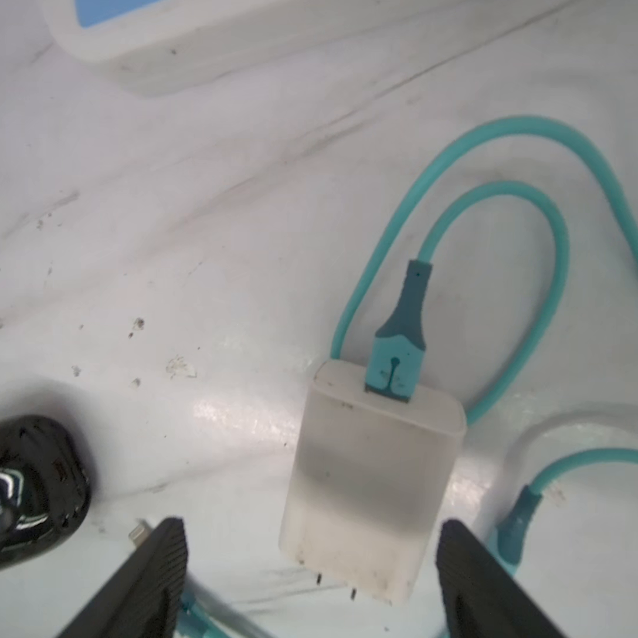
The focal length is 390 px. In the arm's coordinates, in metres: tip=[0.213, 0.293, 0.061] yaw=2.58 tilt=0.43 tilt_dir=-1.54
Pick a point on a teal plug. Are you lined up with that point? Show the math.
Teal plug: pixel (401, 345)
Where the gripper would land: (328, 512)
Error right in the picture ~ 0.018 m
Error up in the picture ~ 0.044 m
Picture right, in the arm's axes = (cos(yaw), sin(yaw)) = (cos(2.58), sin(2.58)) = (-0.846, 0.533)
Picture up, in the arm's axes = (-sin(yaw), cos(yaw)) = (-0.533, -0.846)
Move = error right * picture right + error up * picture up = 0.018 * (-0.846, 0.533) + 0.044 * (-0.533, -0.846) = (-0.039, -0.028) m
New position = tip + move = (0.213, 0.293) + (-0.039, -0.028) = (0.174, 0.265) m
Length of the move = sqrt((-0.039)**2 + (-0.028)**2) = 0.048 m
Lined up (within 0.02 m)? 0.048 >= 0.02, so no
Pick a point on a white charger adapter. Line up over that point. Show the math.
White charger adapter: pixel (377, 445)
Where the gripper would land: (328, 512)
Error right in the picture ~ 0.013 m
Error up in the picture ~ 0.020 m
Picture right, in the arm's axes = (cos(yaw), sin(yaw)) = (cos(2.58), sin(2.58)) = (-0.846, 0.533)
Picture up, in the arm's axes = (-sin(yaw), cos(yaw)) = (-0.533, -0.846)
Move = error right * picture right + error up * picture up = 0.013 * (-0.846, 0.533) + 0.020 * (-0.533, -0.846) = (-0.022, -0.010) m
New position = tip + move = (0.213, 0.293) + (-0.022, -0.010) = (0.191, 0.283) m
Length of the move = sqrt((-0.022)**2 + (-0.010)**2) = 0.024 m
Lined up before the move (within 0.02 m)? 0.024 >= 0.02, so no
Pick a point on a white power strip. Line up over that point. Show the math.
White power strip: pixel (162, 40)
Where the gripper would land: (328, 512)
Error right in the picture ~ -0.051 m
Error up in the picture ~ 0.125 m
Picture right, in the arm's axes = (cos(yaw), sin(yaw)) = (cos(2.58), sin(2.58)) = (-0.846, 0.533)
Picture up, in the arm's axes = (-sin(yaw), cos(yaw)) = (-0.533, -0.846)
Move = error right * picture right + error up * picture up = -0.051 * (-0.846, 0.533) + 0.125 * (-0.533, -0.846) = (-0.023, -0.133) m
New position = tip + move = (0.213, 0.293) + (-0.023, -0.133) = (0.190, 0.160) m
Length of the move = sqrt((-0.023)**2 + (-0.133)**2) = 0.135 m
Lined up before the move (within 0.02 m)? 0.135 >= 0.02, so no
